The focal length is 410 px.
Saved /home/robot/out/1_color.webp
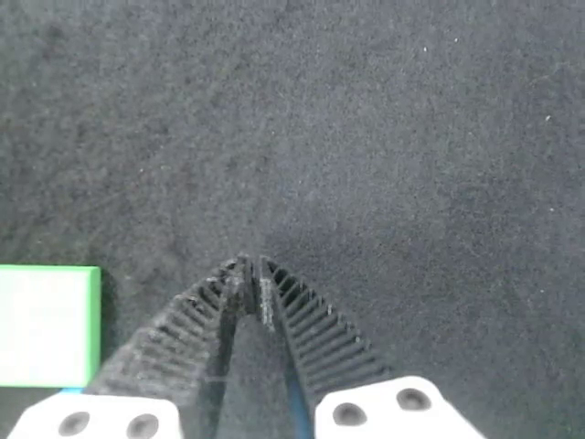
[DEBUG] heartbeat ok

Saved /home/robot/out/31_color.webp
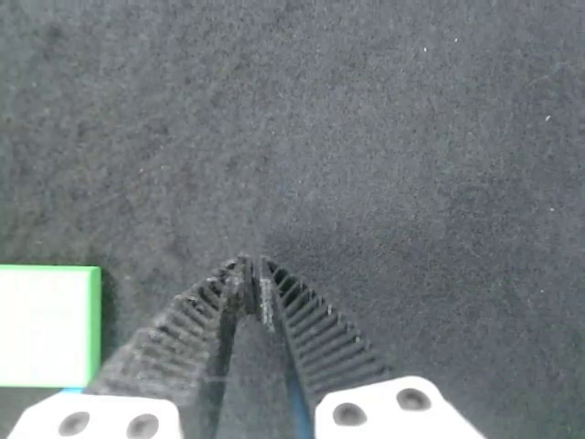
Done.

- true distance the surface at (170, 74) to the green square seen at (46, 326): 3.3 inches
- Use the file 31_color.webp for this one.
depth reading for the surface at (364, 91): 5.3 inches
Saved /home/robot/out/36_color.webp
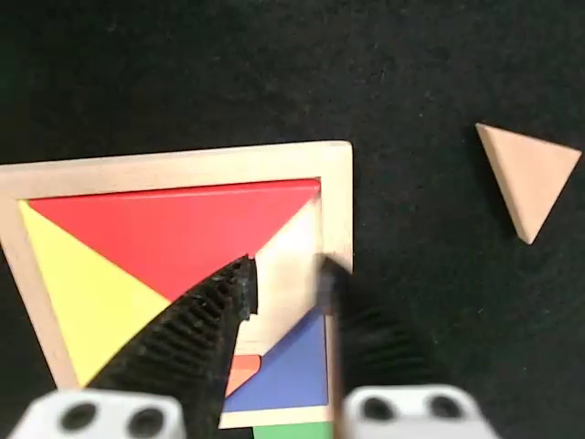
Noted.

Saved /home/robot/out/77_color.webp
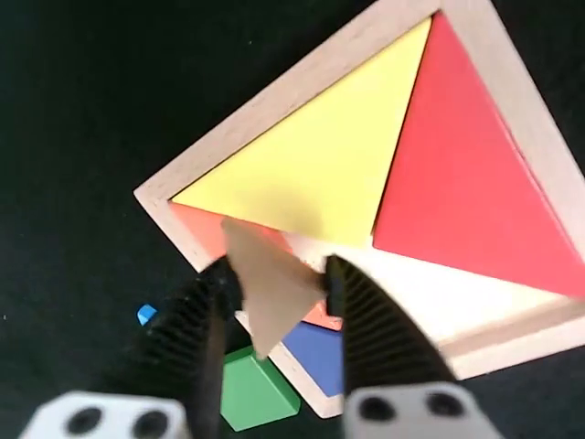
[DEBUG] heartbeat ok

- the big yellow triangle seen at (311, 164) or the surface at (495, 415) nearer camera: the big yellow triangle seen at (311, 164)
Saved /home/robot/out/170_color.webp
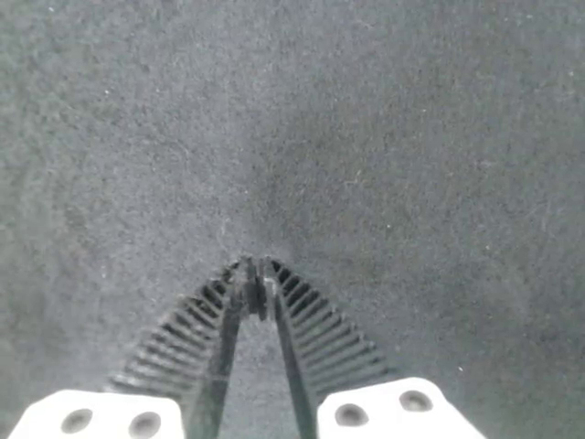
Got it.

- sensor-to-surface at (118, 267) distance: 5.4 inches
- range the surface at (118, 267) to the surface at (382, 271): 3.4 inches
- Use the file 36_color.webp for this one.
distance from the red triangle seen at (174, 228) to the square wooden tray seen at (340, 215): 2.3 inches
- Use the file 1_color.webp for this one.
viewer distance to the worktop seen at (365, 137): 5.3 inches
